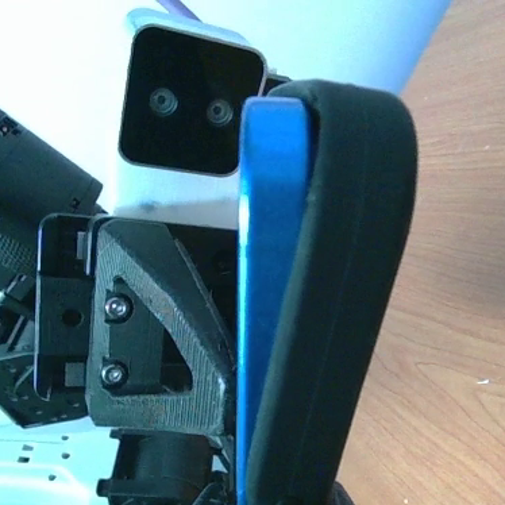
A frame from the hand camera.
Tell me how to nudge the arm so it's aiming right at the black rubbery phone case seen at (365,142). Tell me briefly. 0.9 centimetres to the right and 6.4 centimetres up, roughly.
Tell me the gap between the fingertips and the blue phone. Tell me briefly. I estimate 6.5 centimetres.
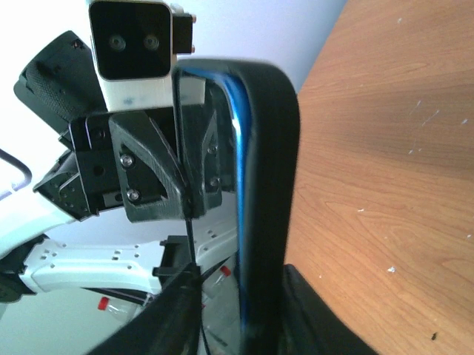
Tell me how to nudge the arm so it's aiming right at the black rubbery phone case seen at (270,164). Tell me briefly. 0.6 centimetres to the right and 4.7 centimetres up, roughly.
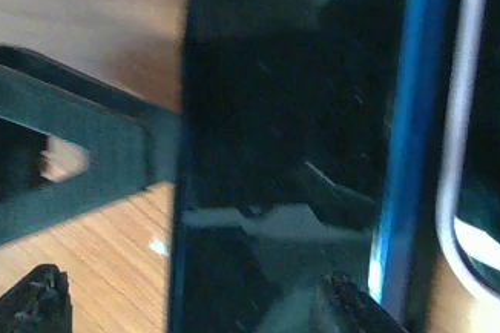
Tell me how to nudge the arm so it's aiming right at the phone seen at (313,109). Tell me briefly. 2.6 centimetres to the right and 0.8 centimetres up, roughly.
